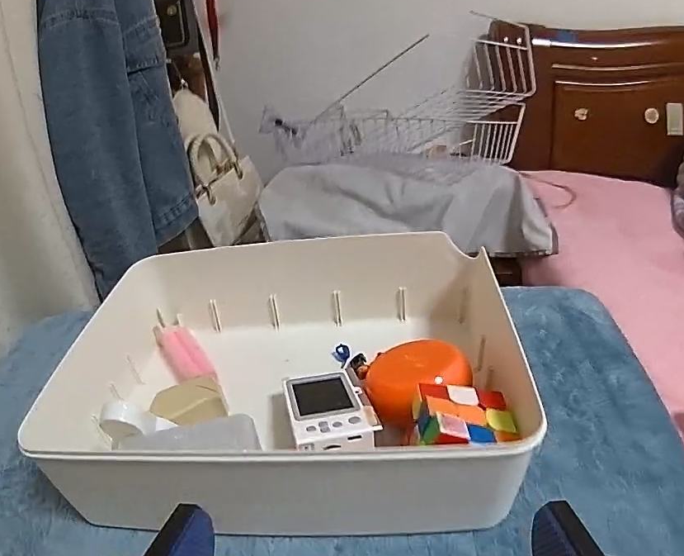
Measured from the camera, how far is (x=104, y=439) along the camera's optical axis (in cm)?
35.3

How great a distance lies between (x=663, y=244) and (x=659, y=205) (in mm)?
209

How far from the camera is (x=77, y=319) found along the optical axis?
21.54 inches

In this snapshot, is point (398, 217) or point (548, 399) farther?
point (398, 217)

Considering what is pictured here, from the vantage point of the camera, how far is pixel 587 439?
317 mm

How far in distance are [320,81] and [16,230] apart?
87.1 centimetres

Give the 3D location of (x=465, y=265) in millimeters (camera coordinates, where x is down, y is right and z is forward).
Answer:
(-12, 107, 434)

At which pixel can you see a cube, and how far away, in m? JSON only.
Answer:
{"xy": [463, 419], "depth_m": 0.265}

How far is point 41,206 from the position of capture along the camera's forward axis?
546mm

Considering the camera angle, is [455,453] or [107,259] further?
[107,259]

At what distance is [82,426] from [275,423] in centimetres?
14.8

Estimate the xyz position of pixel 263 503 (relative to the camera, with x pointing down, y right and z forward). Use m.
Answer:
(0.122, -0.045, 0.257)

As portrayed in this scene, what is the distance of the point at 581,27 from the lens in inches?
42.72

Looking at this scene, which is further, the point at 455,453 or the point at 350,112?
the point at 350,112

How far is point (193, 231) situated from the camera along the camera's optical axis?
3.155 ft

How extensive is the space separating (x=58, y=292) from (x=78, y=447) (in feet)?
1.14

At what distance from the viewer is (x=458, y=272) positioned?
0.44 metres

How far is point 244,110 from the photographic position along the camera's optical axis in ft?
3.42
